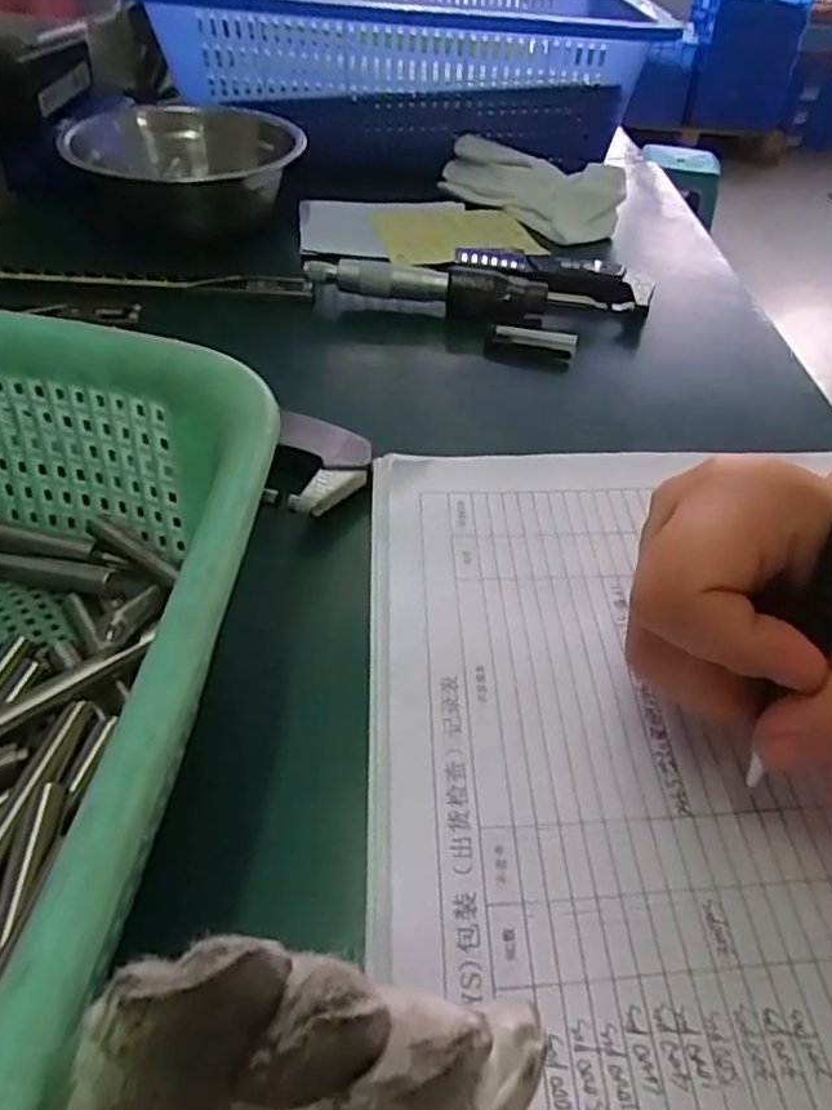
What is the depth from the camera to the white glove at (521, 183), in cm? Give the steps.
Edges: (442, 173), (619, 210)
Actual size parallel to the image plane ≈ 12.1 cm
Apparent size = √((619 - 442)² + (210 - 173)²) = 181 px
Focal length ≈ 740 px
Distance from the camera = focal length · actual size / apparent size = 740 · 12.1 / 181 = 49.5 cm
